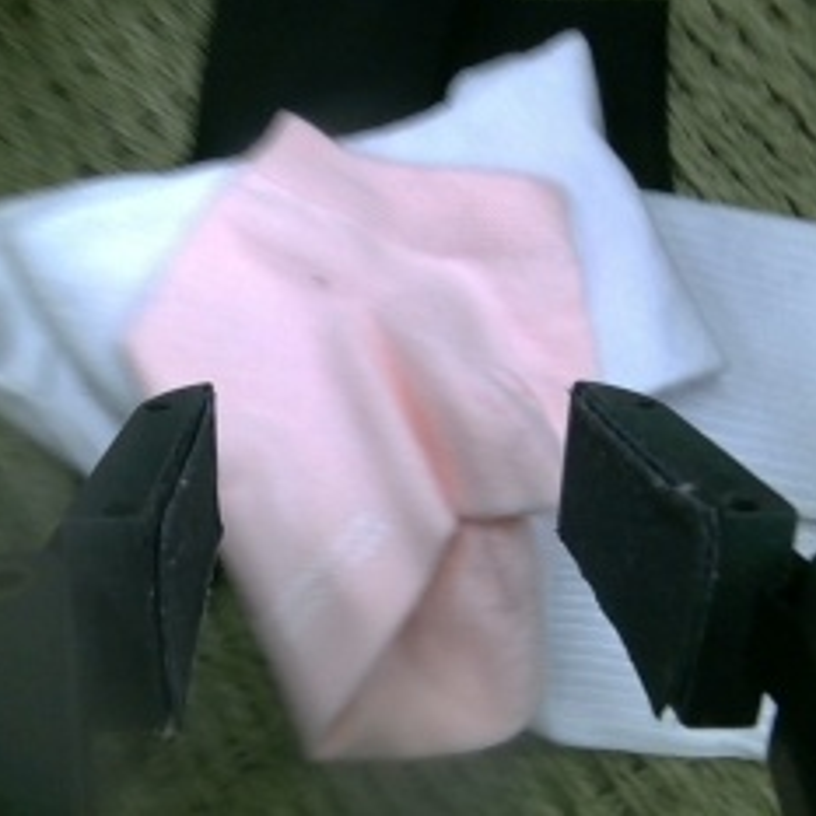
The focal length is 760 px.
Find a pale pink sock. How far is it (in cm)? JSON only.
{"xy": [369, 299], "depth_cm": 14.9}
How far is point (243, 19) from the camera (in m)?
0.20
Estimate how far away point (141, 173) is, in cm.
20.6
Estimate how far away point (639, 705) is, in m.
0.16
